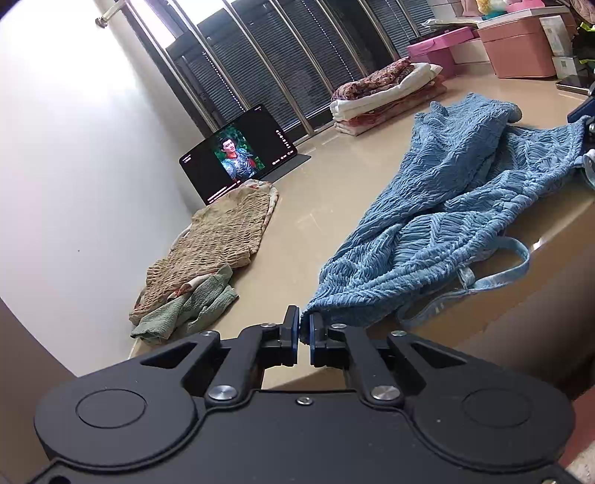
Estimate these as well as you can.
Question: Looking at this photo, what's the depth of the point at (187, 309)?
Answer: about 11.2 inches

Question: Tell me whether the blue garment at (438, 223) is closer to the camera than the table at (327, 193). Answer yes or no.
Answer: yes

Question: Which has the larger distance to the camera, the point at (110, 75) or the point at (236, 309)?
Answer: the point at (110, 75)

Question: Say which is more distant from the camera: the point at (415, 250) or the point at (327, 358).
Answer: the point at (415, 250)

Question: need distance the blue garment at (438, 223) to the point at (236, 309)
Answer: about 8.3 inches

